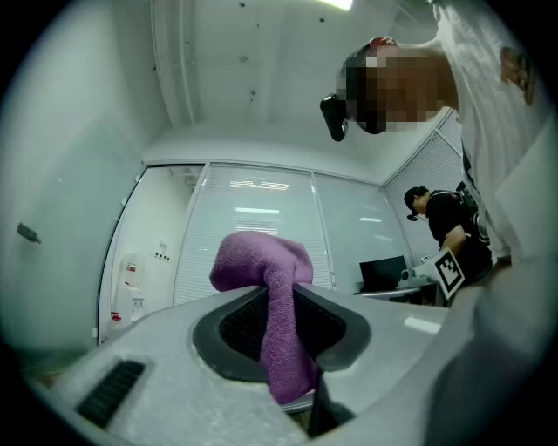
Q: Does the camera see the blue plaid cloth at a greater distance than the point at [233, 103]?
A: Not found
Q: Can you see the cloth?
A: Yes
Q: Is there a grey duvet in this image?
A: No
